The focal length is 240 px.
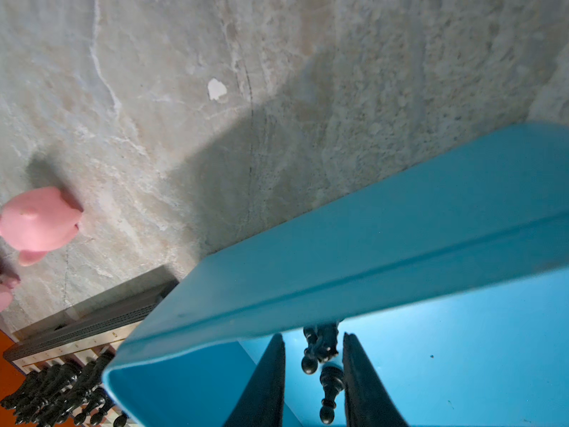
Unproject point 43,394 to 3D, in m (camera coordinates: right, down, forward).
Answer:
(-0.193, 0.137, 0.223)

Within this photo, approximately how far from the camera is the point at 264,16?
8.4cm

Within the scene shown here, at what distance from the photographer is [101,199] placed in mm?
156

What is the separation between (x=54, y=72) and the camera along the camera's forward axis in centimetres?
12.8

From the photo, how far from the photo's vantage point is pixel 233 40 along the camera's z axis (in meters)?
0.091

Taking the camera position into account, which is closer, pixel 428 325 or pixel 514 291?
pixel 514 291

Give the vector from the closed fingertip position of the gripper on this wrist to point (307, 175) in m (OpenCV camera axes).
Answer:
(0.000, -0.064, 0.008)

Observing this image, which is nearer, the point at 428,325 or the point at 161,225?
the point at 428,325

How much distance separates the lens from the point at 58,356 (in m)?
0.244

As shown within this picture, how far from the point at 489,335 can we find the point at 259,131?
13.2 centimetres

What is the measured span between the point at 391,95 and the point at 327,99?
23mm

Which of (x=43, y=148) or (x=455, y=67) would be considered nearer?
(x=455, y=67)

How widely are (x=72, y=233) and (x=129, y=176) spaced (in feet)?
0.227

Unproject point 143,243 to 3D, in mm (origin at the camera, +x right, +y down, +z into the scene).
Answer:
(-85, 17, 160)

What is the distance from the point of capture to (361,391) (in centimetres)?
6.4

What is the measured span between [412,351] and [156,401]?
0.124m

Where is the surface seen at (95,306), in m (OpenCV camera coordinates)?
(-0.152, 0.071, 0.217)

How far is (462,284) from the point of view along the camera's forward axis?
3.7 cm

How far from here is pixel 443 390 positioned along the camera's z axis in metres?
0.121

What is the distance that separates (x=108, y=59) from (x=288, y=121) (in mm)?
85

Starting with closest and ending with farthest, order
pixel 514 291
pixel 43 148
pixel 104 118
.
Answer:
pixel 514 291 → pixel 104 118 → pixel 43 148

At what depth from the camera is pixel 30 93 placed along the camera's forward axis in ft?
0.457

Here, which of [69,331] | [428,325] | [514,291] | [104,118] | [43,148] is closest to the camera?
[514,291]

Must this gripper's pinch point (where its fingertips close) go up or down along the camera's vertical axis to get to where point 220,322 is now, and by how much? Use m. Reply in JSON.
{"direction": "up", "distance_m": 0.021}

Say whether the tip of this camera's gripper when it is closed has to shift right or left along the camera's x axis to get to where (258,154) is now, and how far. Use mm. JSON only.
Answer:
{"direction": "left", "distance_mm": 21}

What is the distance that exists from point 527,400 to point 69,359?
33.6 cm

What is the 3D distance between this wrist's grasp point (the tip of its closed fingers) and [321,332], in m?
0.013
